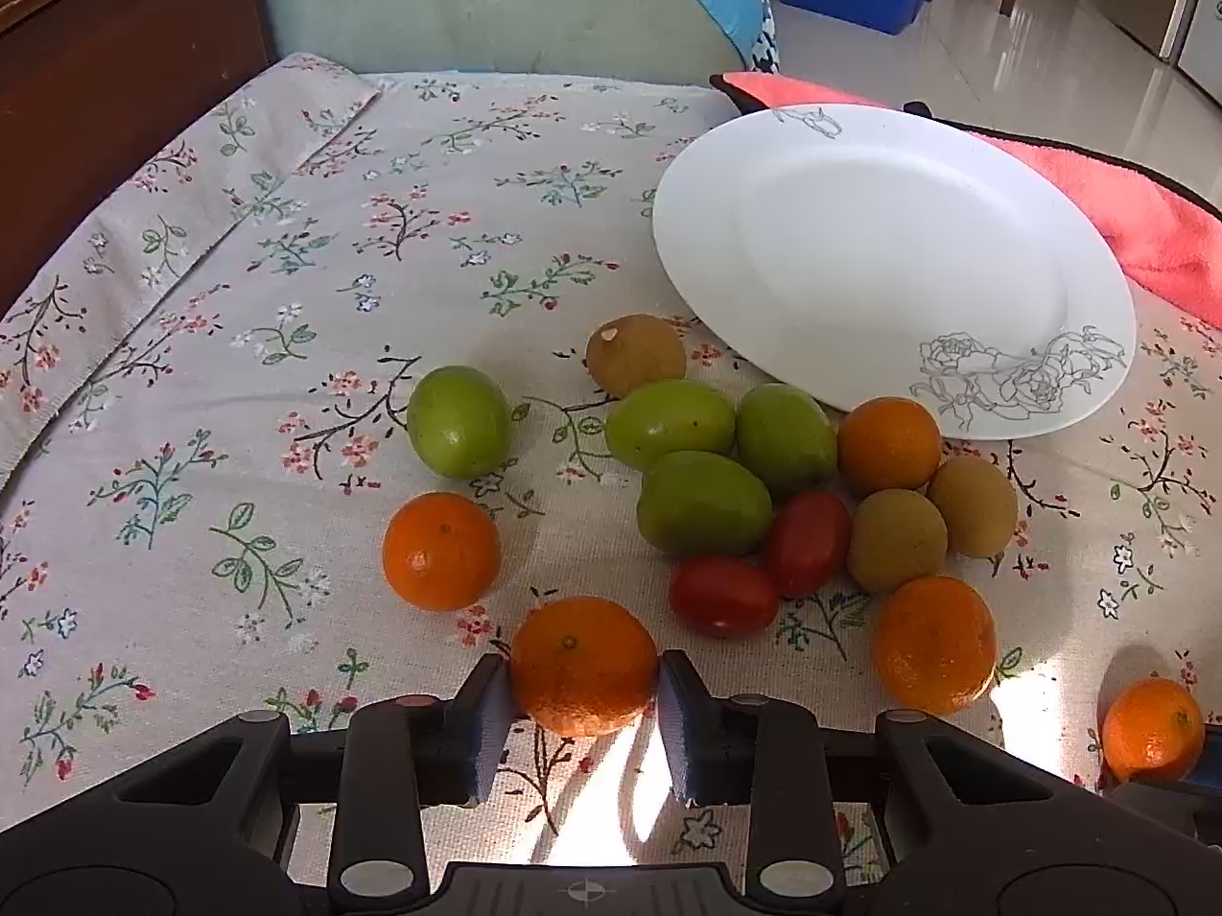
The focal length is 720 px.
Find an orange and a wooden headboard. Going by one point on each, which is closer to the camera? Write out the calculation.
Orange: at (585, 664), depth ≈ 14.3 cm
Wooden headboard: at (25, 135), depth ≈ 21.1 cm
Comparison: 14.3 < 21.1
Answer: orange
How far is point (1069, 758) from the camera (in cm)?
15.4
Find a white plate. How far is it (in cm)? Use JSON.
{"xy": [867, 252], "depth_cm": 26.6}
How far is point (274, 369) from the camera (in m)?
0.239
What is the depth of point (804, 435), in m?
0.190
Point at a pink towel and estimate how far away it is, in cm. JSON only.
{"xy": [1165, 235], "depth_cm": 26.0}
